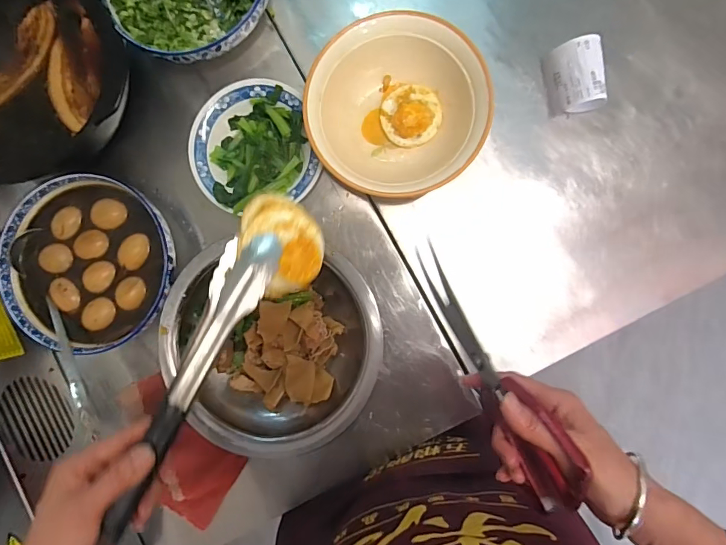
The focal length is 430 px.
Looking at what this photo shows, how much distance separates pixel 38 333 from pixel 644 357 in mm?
1417

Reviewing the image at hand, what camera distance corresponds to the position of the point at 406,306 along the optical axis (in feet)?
1.850

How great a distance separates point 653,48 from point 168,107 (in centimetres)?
64.5

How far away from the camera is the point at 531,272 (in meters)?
0.588

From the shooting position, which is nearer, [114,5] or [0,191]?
[114,5]

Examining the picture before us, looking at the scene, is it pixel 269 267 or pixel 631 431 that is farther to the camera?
pixel 631 431

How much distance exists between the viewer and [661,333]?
126.2cm

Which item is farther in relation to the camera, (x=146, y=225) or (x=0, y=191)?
(x=0, y=191)

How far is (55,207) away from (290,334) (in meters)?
0.342

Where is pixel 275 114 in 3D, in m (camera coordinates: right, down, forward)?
(-0.110, -0.196, 0.523)

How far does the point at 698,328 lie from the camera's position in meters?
1.274

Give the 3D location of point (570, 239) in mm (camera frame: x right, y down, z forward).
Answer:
(262, -43, 570)

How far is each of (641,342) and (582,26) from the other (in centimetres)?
99.6

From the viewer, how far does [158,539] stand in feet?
1.941

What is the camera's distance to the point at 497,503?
39.3 centimetres

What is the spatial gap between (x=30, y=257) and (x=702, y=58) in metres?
0.885

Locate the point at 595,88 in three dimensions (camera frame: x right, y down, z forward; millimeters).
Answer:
(271, -216, 523)

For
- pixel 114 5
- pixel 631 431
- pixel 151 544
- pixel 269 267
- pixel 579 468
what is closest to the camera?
pixel 579 468

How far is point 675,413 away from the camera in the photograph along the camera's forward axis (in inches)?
50.77

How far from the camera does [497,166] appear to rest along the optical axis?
57.1 cm

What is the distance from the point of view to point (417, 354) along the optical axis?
56.2cm

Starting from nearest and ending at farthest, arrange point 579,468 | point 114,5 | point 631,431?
point 579,468
point 114,5
point 631,431

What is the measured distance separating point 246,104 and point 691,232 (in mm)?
575
